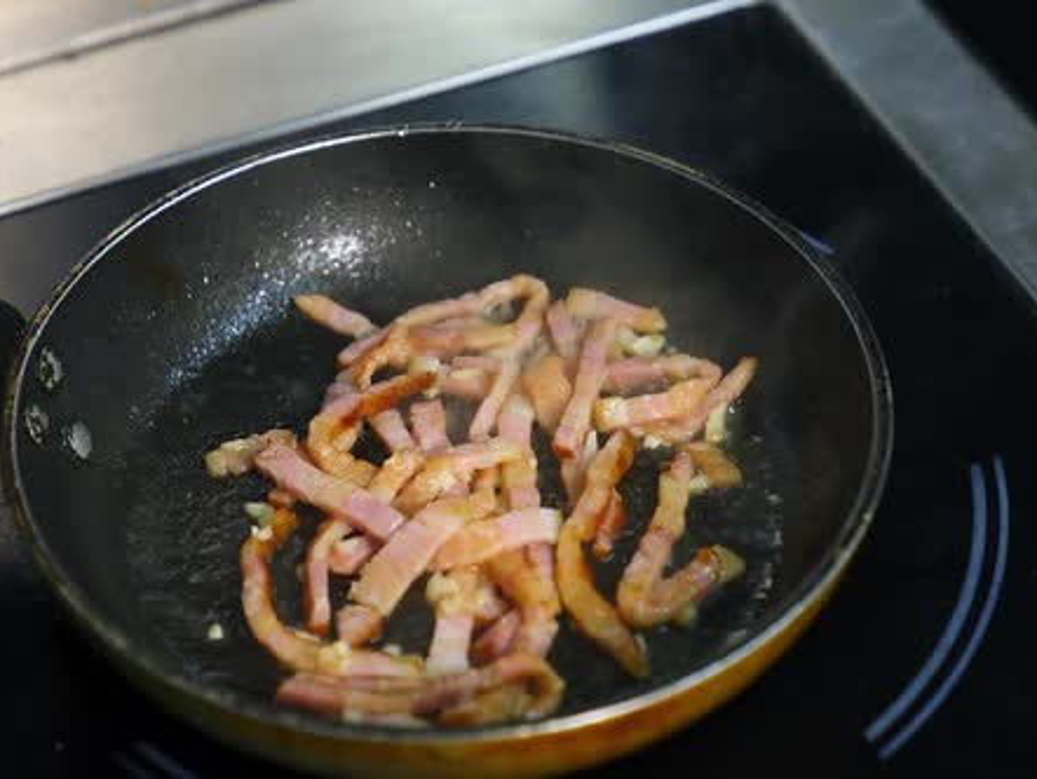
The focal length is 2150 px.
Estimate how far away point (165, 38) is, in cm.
86.4
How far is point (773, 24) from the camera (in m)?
0.839
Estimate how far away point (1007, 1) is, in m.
0.872
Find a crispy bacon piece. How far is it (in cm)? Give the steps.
Pixel: (425, 691)
Opposite edges: (278, 698), (564, 683)
Apparent size = √((564 - 278)² + (698 - 683)²) = 286 px
True size ≈ 8.0 cm
Distance = focal length × true size / apparent size = 2150 × 8.0 / 286 = 60.1 cm
